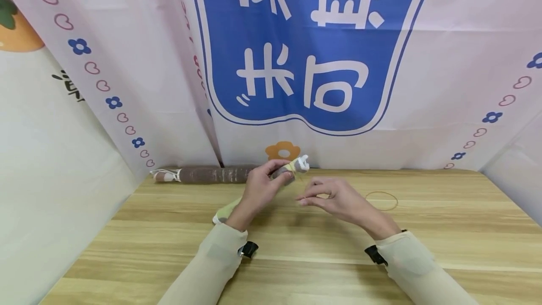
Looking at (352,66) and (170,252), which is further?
(170,252)

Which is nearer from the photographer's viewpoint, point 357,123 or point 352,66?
point 352,66

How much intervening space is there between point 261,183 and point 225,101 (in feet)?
0.764

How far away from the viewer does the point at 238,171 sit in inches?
23.09

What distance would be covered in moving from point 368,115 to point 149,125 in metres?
0.569

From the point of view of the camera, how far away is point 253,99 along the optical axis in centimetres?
46.5

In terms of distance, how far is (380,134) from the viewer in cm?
48.9

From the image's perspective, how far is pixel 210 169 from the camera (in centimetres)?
58.7

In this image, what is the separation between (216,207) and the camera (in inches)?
21.07

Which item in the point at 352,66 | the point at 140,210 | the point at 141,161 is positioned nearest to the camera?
the point at 352,66

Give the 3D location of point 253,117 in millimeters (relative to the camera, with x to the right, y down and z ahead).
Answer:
(-59, -98, 506)

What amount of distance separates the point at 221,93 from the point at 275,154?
242 millimetres

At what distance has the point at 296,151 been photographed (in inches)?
23.54

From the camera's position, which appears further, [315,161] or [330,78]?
[315,161]

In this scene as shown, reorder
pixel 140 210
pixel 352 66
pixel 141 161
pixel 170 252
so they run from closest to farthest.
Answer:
pixel 352 66 → pixel 170 252 → pixel 140 210 → pixel 141 161

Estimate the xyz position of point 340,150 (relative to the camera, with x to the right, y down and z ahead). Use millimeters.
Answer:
(169, -9, 545)

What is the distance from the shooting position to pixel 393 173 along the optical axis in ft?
1.985

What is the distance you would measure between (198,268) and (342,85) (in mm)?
442

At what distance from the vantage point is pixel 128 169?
1.826 feet

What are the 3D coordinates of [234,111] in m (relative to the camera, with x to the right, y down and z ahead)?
(-0.105, -0.112, 0.491)

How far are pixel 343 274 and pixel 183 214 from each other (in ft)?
1.310

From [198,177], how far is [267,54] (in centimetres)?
40.4

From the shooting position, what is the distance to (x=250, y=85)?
44.0 centimetres
